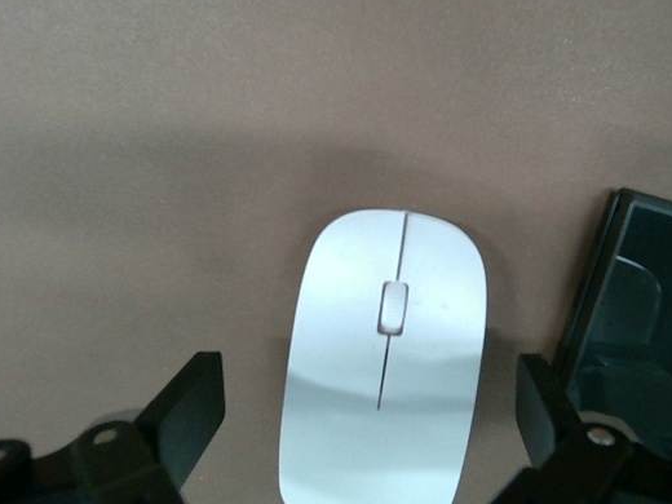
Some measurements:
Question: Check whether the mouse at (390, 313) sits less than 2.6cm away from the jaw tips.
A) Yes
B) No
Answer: B) No

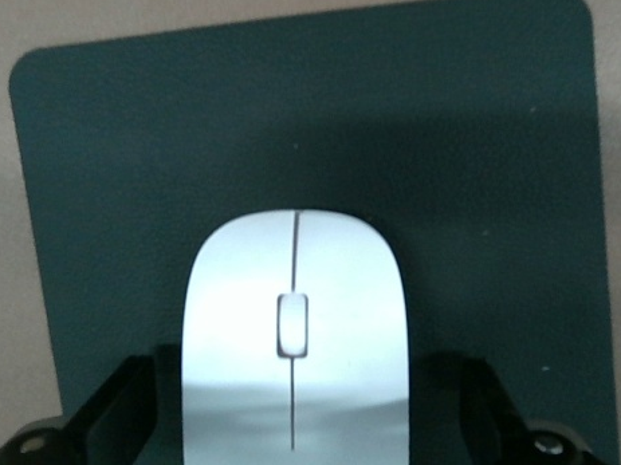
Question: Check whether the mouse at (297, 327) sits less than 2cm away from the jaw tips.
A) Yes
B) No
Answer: B) No

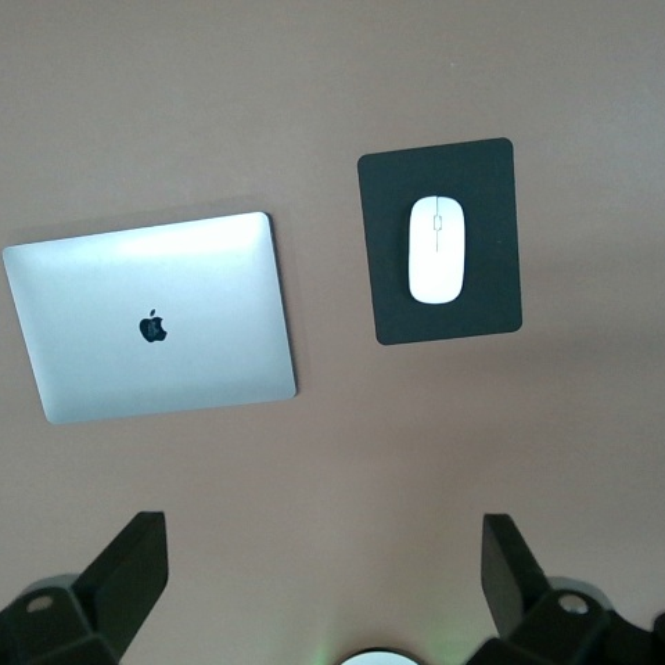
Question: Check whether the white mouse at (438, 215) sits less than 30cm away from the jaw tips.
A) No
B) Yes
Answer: A) No

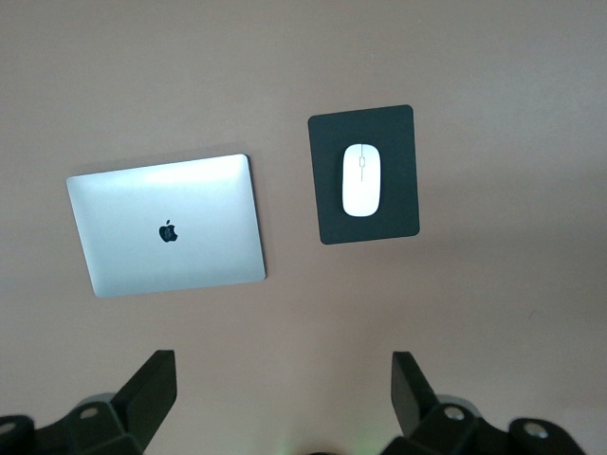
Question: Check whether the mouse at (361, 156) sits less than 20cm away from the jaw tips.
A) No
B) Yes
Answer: A) No

